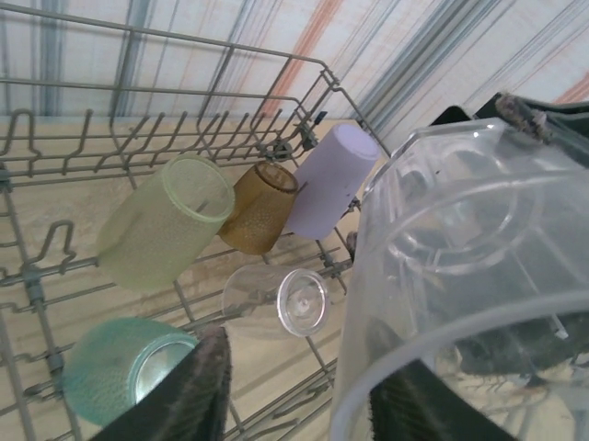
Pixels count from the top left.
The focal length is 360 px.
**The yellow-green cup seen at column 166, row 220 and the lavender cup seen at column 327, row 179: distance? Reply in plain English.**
Around 0.193 meters.

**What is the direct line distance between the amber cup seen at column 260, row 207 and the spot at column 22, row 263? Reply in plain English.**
That's roughly 0.215 meters.

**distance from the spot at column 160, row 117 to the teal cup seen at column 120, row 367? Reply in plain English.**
I'd say 0.312 meters.

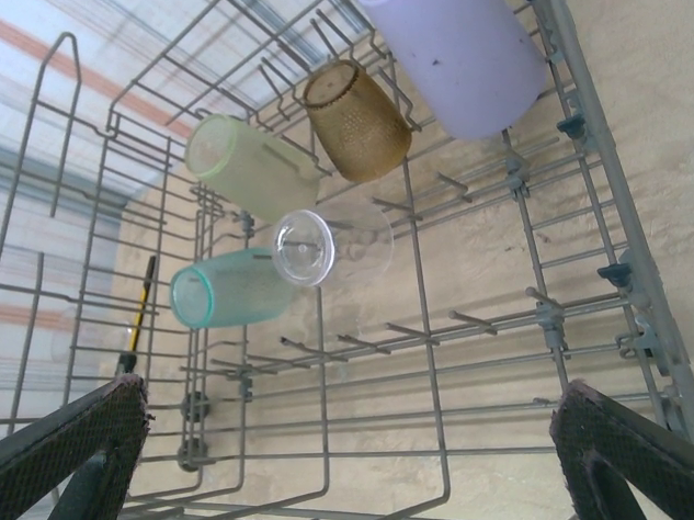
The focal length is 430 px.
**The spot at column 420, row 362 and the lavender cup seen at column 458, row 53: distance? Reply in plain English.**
Around 0.235 meters.

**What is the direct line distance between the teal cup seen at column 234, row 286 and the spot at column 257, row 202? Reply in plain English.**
That's roughly 0.084 meters.

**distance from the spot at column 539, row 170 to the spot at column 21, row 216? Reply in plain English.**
I'd say 0.853 meters.

